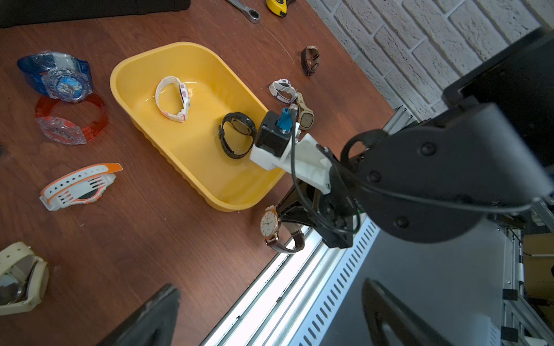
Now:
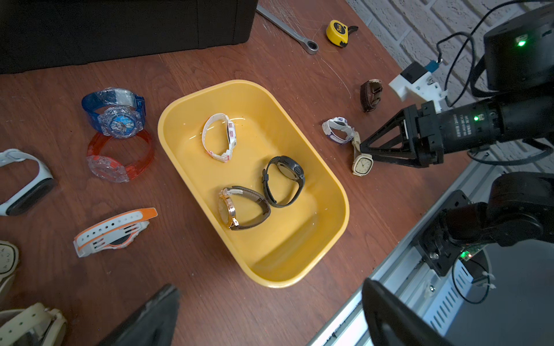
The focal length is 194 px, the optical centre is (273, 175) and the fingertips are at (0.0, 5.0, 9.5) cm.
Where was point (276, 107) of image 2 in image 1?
[224, 68]
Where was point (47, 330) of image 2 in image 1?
[31, 271]
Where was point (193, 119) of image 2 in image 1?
[144, 83]
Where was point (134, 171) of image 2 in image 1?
[90, 133]
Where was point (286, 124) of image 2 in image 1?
[235, 84]
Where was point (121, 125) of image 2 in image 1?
[69, 88]
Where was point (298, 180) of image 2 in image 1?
[251, 133]
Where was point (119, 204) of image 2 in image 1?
[79, 165]
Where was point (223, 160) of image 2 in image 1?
[180, 120]
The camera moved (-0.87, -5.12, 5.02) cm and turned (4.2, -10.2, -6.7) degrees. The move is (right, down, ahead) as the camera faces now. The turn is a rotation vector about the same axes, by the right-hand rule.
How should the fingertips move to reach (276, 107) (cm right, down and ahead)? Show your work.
In image 1: (224, 68)
Lens distortion: small, but non-square pixels can throw off triangulation
Estimated depth ≈ 28.6 cm
Right of the camera ≈ 0.3 cm
Down from the camera ≈ -9.4 cm
Offset = (right, down, depth) - fingertips = (0.3, -9.4, 28.6) - (0.0, 5.0, 9.5) = (0.3, -14.4, 19.1) cm
Would the fingertips close on that exact spot? no
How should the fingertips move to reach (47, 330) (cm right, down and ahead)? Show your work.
In image 1: (31, 271)
Lens distortion: small
Without the rotation = (31, 271) rotated by (-4.2, 10.2, 6.7) degrees = (90, 247)
Shift in y = 247 - 330 = -83 px
Pixels from centre = 247 - 175 = 72 px
Depth = (focal length · move down - pixels from centre · move ahead) / shift = (194 · (-5.12) - 72 · 5.02) / (-83) = (-993.28 - 361.44) / (-83) = -1354.72 / (-83) = 16.3 cm
Right of the camera ≈ -19.2 cm
Down from the camera ≈ 12.3 cm
Offset = (right, down, depth) - fingertips = (-19.2, 12.3, 16.3) - (0.0, 5.0, 9.5) = (-19.2, 7.3, 6.8) cm
Would the fingertips close on that exact spot? no
